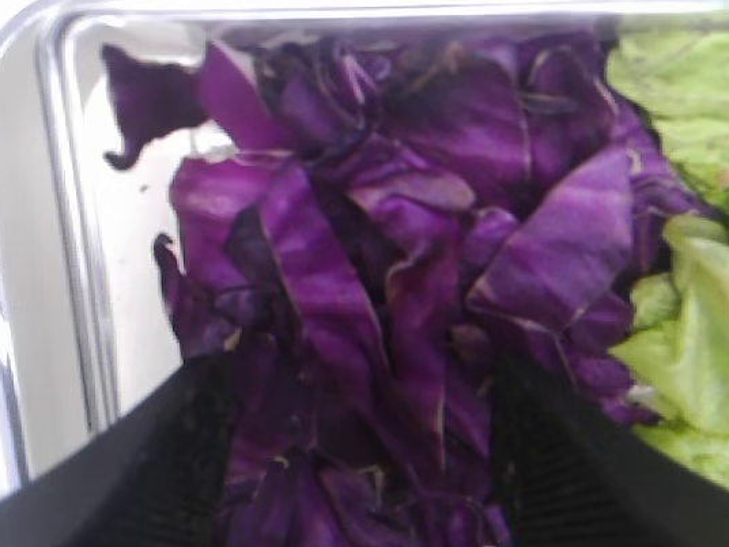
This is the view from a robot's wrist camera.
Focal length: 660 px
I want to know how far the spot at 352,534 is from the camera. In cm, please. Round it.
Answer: 15 cm
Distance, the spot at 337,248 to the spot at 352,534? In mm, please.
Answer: 65 mm
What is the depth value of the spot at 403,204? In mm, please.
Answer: 117 mm
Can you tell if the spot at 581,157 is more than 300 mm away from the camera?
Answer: no
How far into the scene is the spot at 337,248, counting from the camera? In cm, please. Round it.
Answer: 13 cm
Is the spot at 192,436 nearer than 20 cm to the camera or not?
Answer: yes
